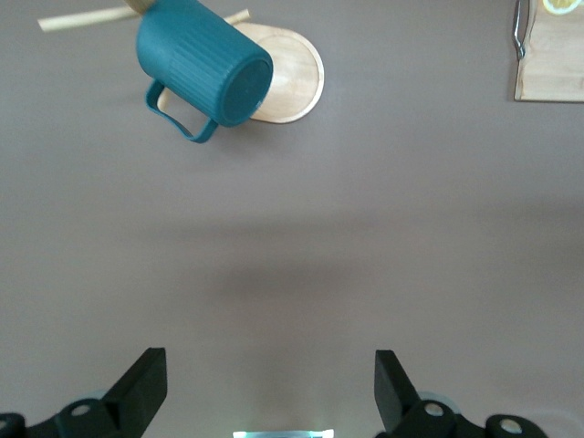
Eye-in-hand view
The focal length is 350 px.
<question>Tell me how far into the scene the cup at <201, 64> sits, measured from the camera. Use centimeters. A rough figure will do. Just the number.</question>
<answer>28</answer>
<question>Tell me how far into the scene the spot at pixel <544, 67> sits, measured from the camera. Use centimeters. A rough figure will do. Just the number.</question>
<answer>54</answer>
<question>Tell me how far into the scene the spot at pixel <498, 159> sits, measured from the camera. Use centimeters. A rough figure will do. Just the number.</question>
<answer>59</answer>
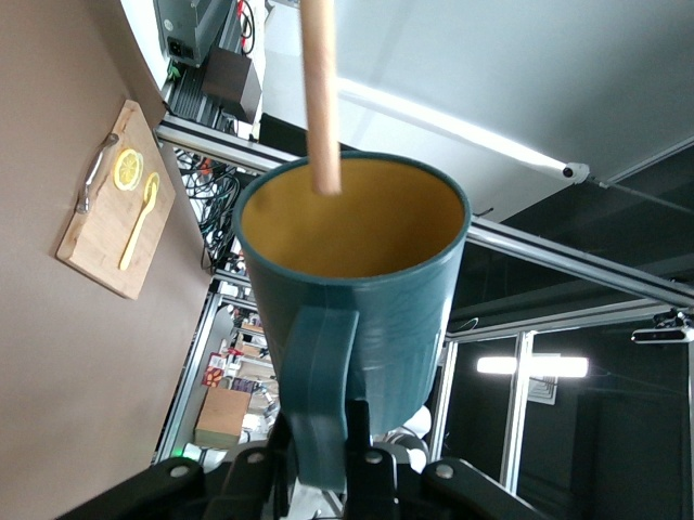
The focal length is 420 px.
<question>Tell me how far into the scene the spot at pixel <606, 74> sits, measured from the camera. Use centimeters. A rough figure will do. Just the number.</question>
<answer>259</answer>
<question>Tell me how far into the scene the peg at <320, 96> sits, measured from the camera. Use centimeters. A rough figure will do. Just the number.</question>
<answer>13</answer>
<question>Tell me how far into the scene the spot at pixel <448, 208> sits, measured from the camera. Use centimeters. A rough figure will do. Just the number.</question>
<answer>16</answer>
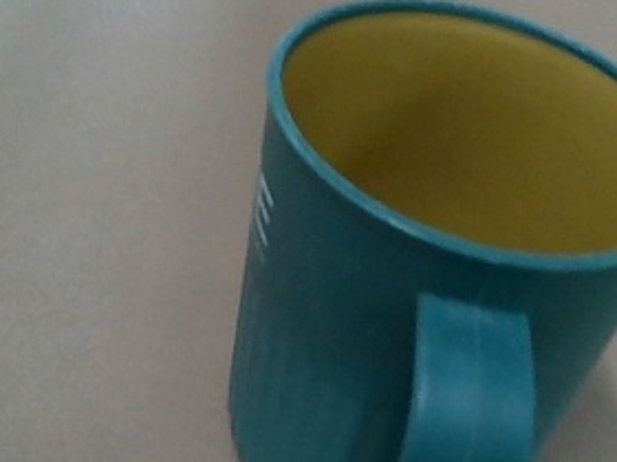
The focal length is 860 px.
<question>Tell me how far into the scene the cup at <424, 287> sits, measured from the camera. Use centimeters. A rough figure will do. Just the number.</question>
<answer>13</answer>
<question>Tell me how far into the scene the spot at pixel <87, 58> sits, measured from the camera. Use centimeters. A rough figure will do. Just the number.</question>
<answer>31</answer>
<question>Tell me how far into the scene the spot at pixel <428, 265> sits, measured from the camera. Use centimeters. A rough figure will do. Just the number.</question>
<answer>13</answer>
